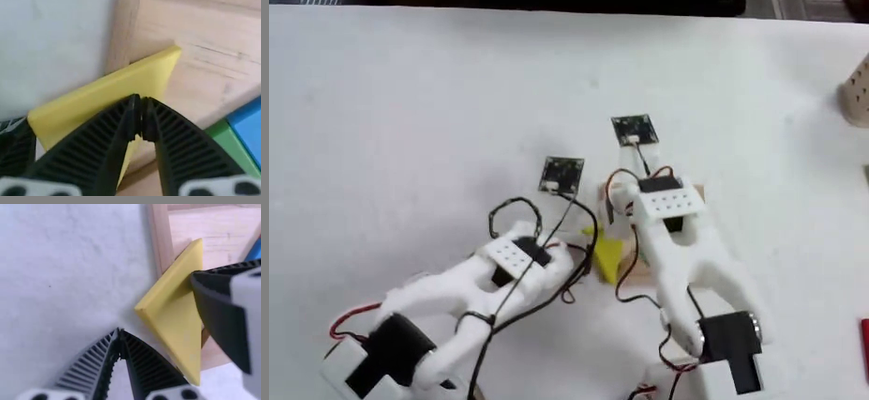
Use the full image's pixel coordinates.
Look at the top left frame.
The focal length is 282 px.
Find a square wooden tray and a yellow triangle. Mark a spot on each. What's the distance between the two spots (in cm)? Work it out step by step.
Square wooden tray: at (119, 21), depth ≈ 11.8 cm
Yellow triangle: at (103, 95), depth ≈ 11.8 cm
Offset across the image ≈ 3.1 cm
Depth offset = 11.8 − 11.8 = 0.0 cm
Distance = √(offset across the image² + depth offset²) = √(3.1² + 0.0²) = 3.1 cm
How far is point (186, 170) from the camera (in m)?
0.08
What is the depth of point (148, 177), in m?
0.14
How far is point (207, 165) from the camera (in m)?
0.08
